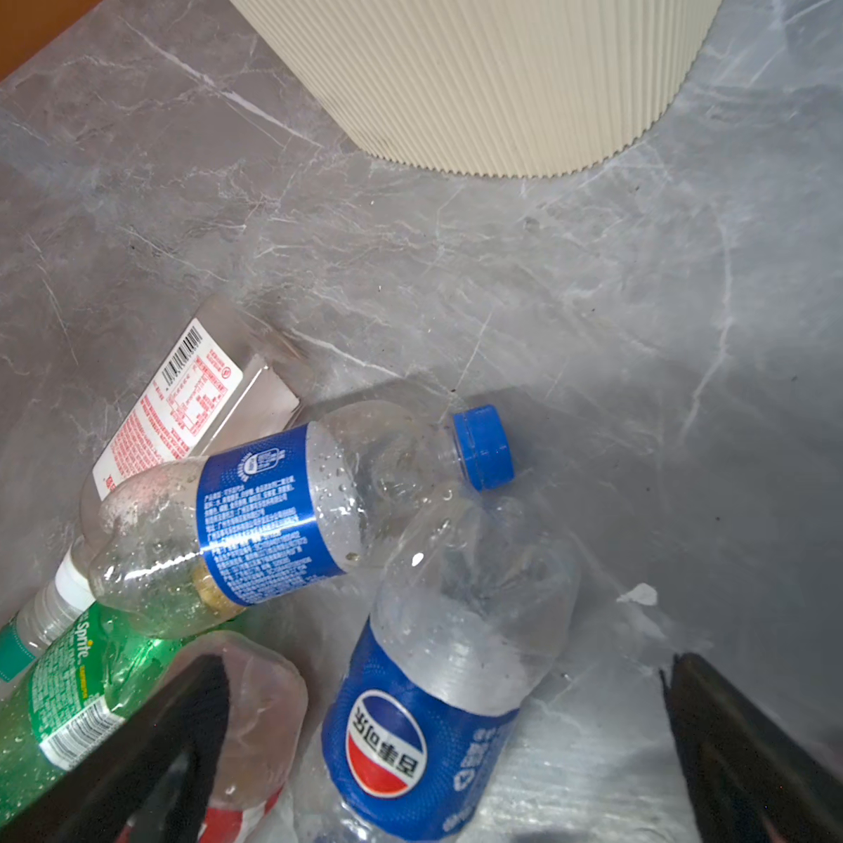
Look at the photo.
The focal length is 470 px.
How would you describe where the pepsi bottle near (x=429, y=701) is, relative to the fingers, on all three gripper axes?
Left by 3 millimetres / down by 40 millimetres / forward by 22 millimetres.
